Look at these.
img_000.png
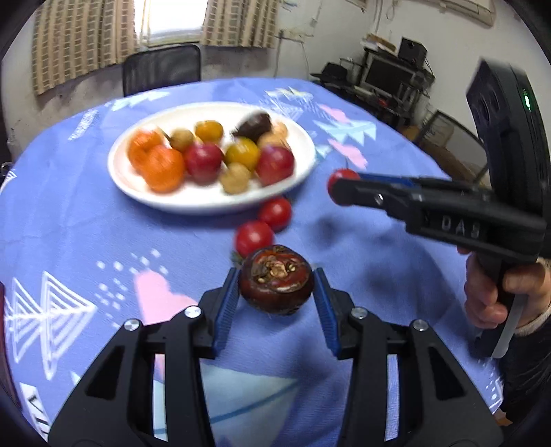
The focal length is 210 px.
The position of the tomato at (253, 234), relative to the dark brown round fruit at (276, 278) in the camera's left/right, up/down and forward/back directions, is 0.02 meters left, 0.02 meters up and 0.05 meters forward.
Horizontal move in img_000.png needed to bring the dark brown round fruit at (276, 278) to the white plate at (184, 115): left.
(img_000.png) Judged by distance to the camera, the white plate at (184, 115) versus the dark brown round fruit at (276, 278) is farther.
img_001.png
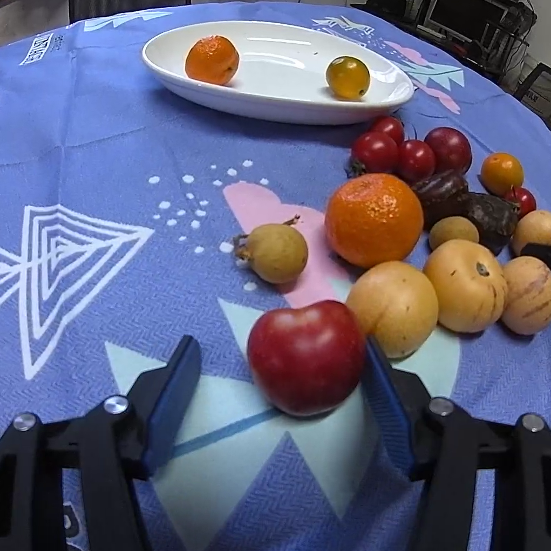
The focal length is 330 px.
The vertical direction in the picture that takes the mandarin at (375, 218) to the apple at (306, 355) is down.
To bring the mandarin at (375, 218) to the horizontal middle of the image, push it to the left.
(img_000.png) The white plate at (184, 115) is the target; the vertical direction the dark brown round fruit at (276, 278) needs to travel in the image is up.
